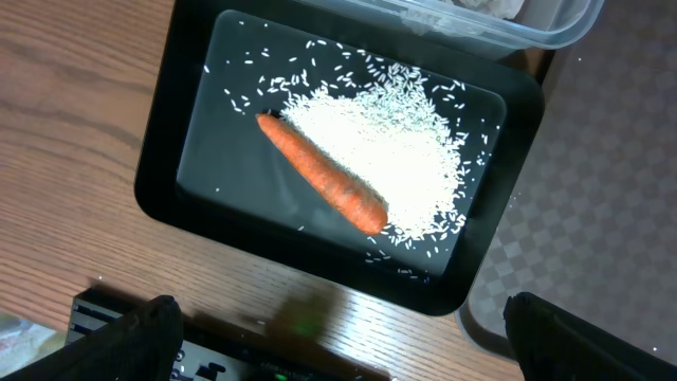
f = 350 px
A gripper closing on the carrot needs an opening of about 2.4 cm.
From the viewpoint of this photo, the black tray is 30.3 cm away.
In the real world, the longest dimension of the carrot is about 13.2 cm.
